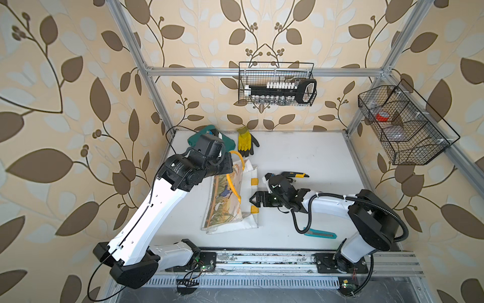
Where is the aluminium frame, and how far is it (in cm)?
(436, 133), 64.5 cm
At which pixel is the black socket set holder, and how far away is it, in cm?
(303, 90), 84.8 cm
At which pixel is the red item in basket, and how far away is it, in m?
(382, 116), 0.819 m
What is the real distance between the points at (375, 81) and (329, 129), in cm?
37.5
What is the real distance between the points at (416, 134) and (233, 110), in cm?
87.3
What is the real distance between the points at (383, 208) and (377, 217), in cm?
6.3
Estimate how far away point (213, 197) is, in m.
0.92
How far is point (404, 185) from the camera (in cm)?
84.1
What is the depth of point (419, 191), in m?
0.75
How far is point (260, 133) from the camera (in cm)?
122.8
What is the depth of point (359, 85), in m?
1.01
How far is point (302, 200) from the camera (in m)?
0.63
